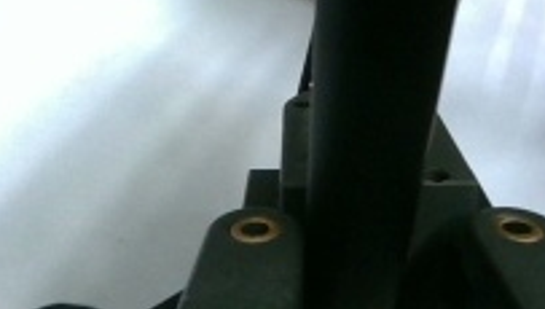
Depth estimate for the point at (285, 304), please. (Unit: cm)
Roughly 6.4 cm.
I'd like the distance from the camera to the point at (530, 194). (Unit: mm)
Roughly 253 mm.
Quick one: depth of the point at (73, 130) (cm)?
Roughly 24.5 cm.
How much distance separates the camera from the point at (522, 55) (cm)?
Roughly 31.5 cm.
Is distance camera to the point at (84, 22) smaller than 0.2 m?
No.
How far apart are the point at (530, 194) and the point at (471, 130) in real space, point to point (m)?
Roughly 0.040 m.
